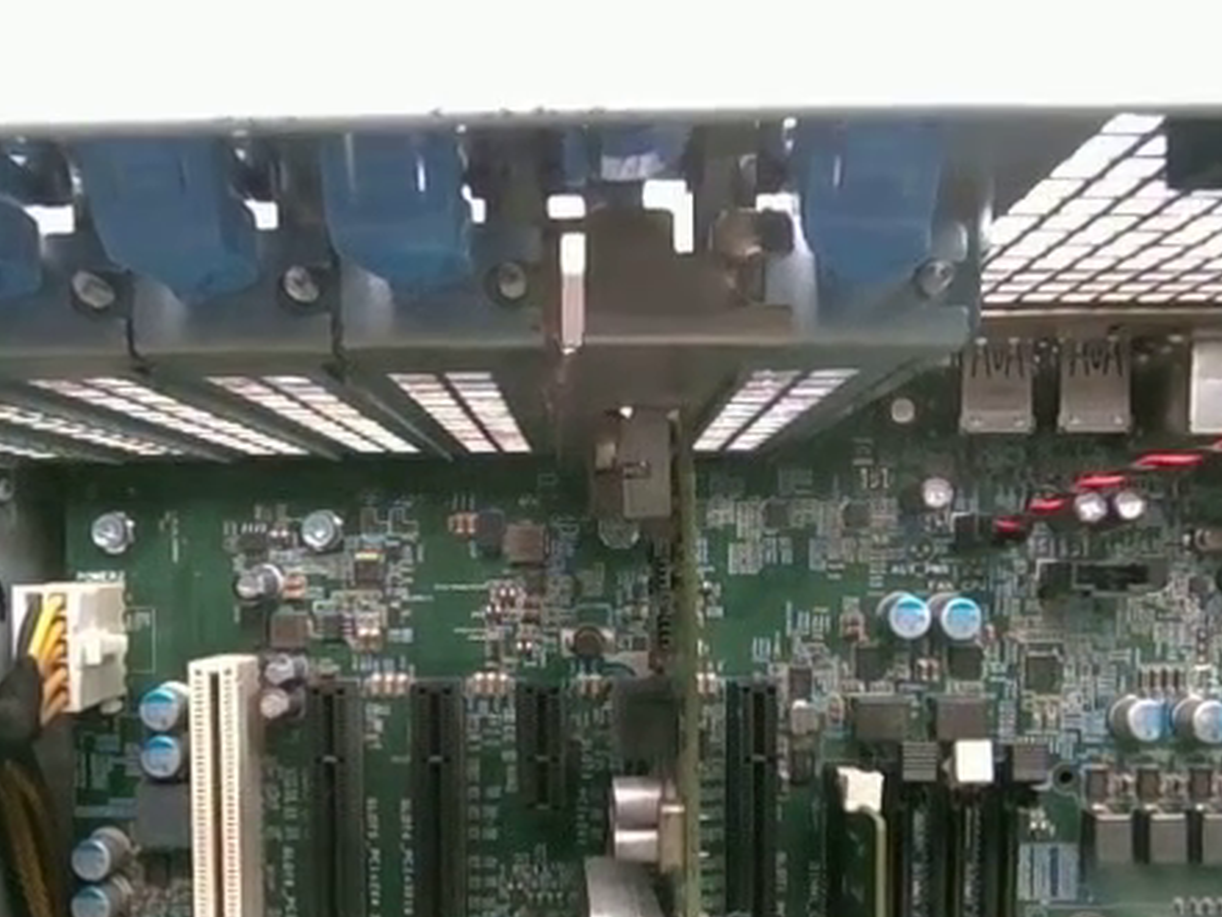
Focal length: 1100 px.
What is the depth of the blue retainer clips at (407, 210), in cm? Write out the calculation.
Actual size ≈ 1.2 cm
Opposite edges: (325, 219), (465, 205)
Apparent size = √((465 − 325)² + (219 − 205)²) = 141 px
Distance = focal length × actual size ÷ apparent size = 1100 × 1.2 ÷ 141 = 9.4 cm
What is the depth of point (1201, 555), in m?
0.21
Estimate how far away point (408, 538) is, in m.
0.21
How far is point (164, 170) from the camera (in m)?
0.09
